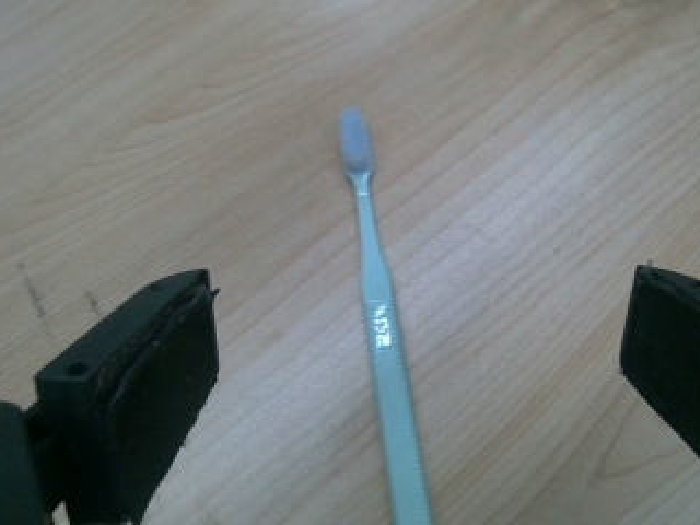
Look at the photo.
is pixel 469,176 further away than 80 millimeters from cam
yes
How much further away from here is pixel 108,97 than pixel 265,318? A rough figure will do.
roughly 49 millimeters
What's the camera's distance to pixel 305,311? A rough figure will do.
roughly 190 millimeters
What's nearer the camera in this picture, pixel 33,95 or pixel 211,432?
pixel 211,432
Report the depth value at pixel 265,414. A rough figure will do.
roughly 179 millimeters
